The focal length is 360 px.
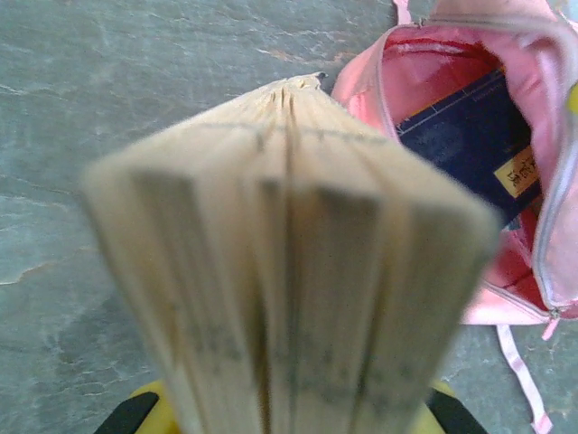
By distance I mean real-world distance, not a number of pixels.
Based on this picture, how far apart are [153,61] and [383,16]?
0.316 m

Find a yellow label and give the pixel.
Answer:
(518, 172)

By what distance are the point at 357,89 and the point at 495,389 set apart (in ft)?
1.064

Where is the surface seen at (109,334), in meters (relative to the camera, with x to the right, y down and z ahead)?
(-0.106, 0.070, 0.213)

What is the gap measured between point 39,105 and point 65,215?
0.077 metres

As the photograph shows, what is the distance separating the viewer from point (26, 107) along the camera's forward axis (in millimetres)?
227

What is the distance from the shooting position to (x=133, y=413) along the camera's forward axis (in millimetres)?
69

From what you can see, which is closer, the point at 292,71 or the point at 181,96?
the point at 181,96

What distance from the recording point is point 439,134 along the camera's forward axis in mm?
267

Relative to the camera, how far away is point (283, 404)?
6.1 centimetres

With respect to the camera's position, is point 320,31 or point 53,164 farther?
point 320,31

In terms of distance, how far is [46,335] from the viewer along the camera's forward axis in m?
0.199

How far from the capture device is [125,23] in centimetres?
27.6

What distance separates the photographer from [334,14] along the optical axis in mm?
404

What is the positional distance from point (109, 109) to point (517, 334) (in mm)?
461

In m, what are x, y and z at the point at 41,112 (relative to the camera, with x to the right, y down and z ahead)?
(-0.159, -0.069, 0.230)

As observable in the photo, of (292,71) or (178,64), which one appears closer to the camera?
(178,64)

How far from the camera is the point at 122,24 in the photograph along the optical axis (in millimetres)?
274
